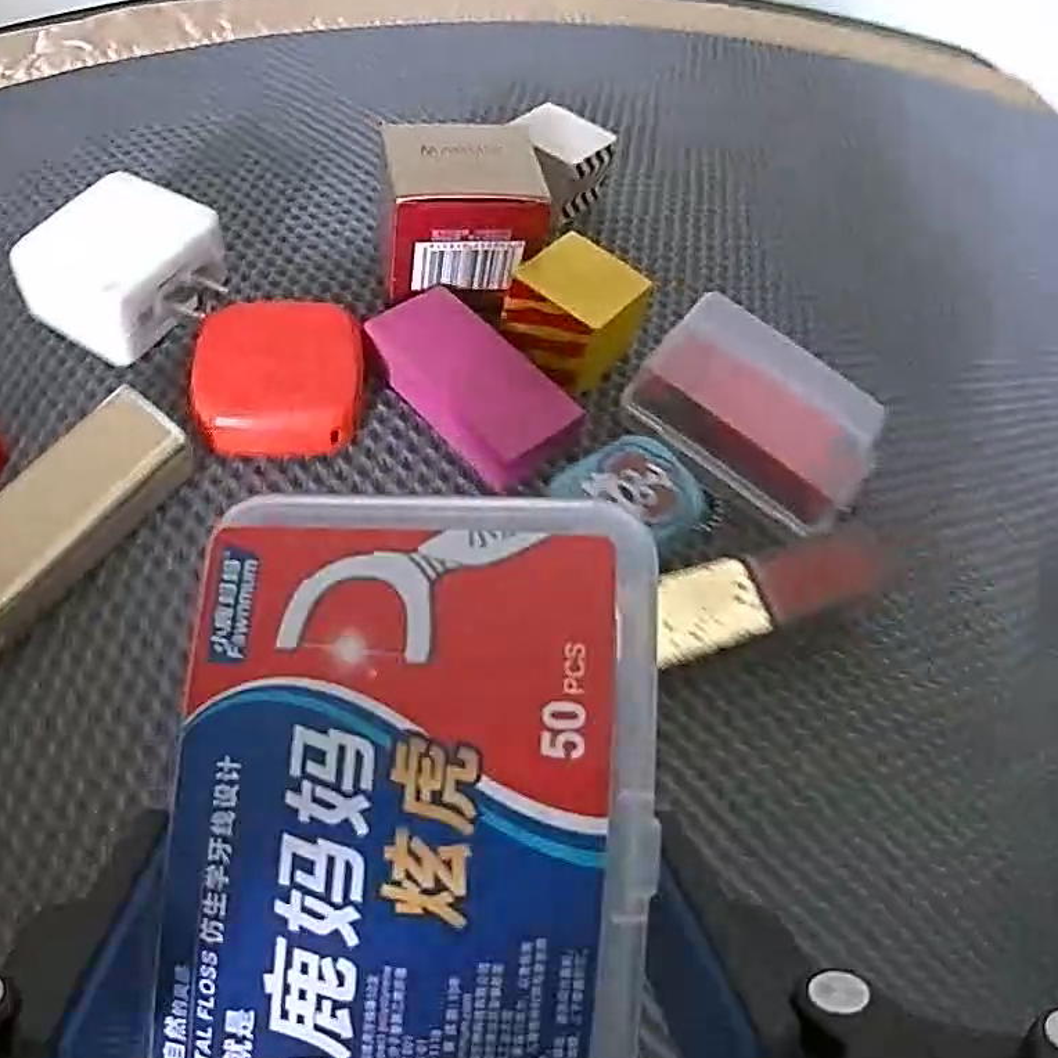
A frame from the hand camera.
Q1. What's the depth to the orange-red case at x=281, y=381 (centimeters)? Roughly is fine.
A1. Approx. 20 centimeters.

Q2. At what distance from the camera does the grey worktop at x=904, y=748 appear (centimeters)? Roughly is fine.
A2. Approx. 19 centimeters.

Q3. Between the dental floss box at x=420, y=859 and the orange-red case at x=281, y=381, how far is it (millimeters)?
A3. Approx. 138 millimeters.

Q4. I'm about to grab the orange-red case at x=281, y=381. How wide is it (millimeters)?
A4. Approx. 44 millimeters.

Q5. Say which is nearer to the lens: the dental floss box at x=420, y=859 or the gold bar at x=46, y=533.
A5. The dental floss box.

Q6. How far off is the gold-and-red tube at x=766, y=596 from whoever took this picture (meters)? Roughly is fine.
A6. Approx. 0.19 meters.

